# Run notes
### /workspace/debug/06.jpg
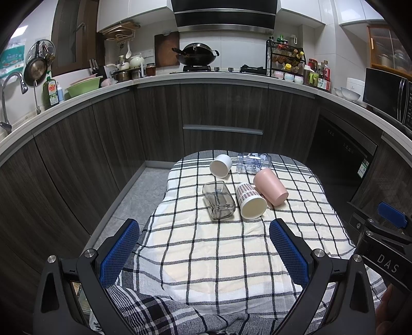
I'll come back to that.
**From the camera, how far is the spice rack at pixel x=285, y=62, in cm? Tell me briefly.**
Close to 102.4 cm.

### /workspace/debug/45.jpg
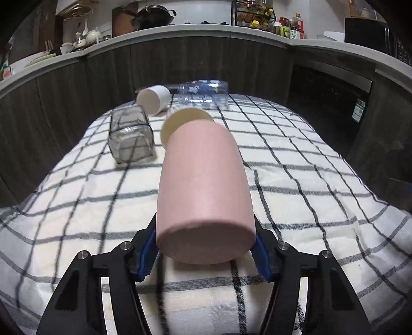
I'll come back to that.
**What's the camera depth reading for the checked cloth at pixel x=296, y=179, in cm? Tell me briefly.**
Estimated at 19.1 cm.

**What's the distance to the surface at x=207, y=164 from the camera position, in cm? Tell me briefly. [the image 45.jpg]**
9.3 cm or so.

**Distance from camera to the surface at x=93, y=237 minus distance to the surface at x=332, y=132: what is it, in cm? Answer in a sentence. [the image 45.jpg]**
I'd say -37.0 cm.

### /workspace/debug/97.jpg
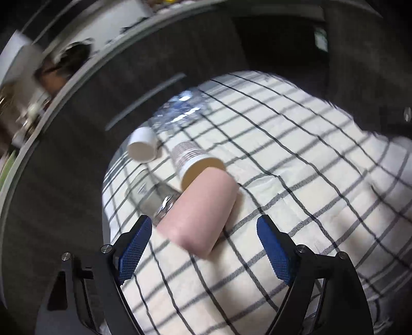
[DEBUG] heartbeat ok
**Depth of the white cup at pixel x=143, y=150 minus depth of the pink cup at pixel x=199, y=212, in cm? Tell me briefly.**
15.4 cm, approximately.

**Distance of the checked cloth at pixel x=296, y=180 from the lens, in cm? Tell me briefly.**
Roughly 20.6 cm from the viewpoint.

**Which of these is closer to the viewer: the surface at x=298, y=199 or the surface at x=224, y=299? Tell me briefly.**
Looks like the surface at x=224, y=299.

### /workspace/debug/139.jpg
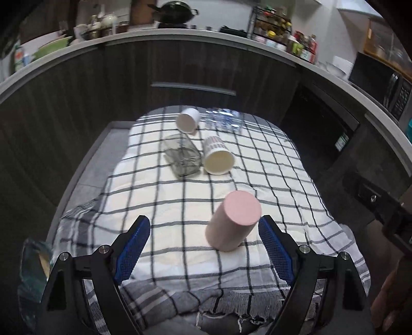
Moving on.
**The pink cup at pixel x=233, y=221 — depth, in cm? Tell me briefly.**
19.9 cm.

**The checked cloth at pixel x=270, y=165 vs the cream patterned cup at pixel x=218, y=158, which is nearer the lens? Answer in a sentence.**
It looks like the cream patterned cup is nearer.

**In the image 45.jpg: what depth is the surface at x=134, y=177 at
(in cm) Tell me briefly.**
Looks like 18.9 cm.

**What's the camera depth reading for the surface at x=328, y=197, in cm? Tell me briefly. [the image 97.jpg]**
About 17.2 cm from the camera.

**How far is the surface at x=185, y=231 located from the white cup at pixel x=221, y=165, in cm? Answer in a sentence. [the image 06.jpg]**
The distance is about 25.1 cm.

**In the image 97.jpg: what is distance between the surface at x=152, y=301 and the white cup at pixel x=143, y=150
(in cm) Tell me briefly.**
About 29.8 cm apart.

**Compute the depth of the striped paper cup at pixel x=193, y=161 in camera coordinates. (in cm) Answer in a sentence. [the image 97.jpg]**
The camera is 21.2 cm from the striped paper cup at pixel x=193, y=161.

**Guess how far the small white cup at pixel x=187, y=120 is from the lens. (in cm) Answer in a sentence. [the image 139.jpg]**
The depth is 45.3 cm.

